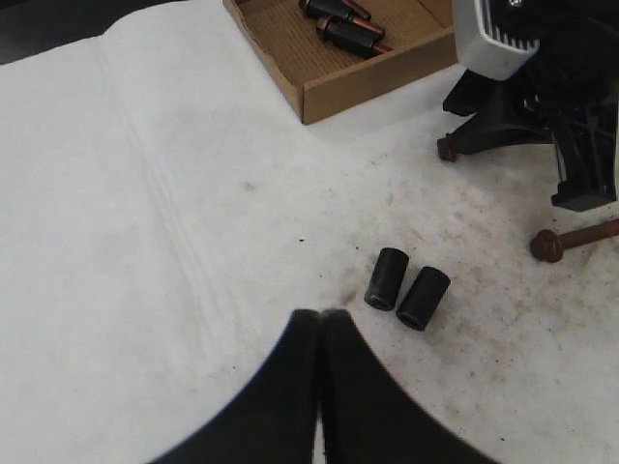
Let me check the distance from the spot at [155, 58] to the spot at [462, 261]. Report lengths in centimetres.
27.8

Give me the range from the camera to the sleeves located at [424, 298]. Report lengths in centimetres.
26.8

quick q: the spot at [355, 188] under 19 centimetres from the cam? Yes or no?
No.

